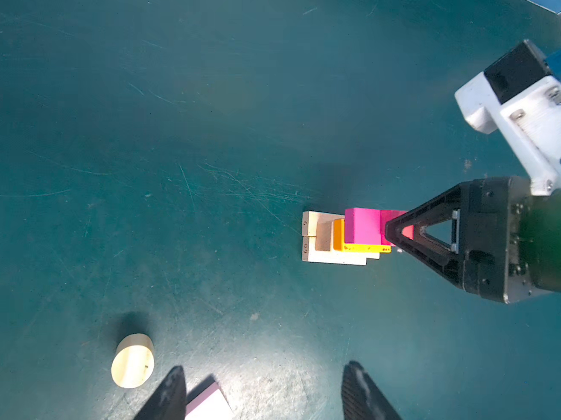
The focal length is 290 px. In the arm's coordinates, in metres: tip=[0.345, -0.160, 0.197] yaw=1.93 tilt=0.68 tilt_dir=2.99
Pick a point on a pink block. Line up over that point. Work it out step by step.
Pink block: at (361, 233)
Going straight down, the gripper lands at: (187, 294)
Error right in the image ≈ 0.137 m
Error up in the image ≈ 0.050 m
Image right, in the arm's axes = (cos(yaw), sin(yaw)) = (cos(1.93), sin(1.93)) = (-0.352, 0.936)
Image up, in the arm's axes = (-sin(yaw), cos(yaw)) = (-0.936, -0.352)
Move = error right * image right + error up * image up = 0.137 * (-0.352, 0.936) + 0.050 * (-0.936, -0.352) = (-0.095, 0.111) m
Goal = tip + move = (0.345, -0.160) + (-0.095, 0.111) = (0.250, -0.049) m
Distance to move = sqrt((-0.095)^2 + 0.111^2) = 0.146 m
Lined up to begin with (within 0.02 m)? 0.146 >= 0.02, so no
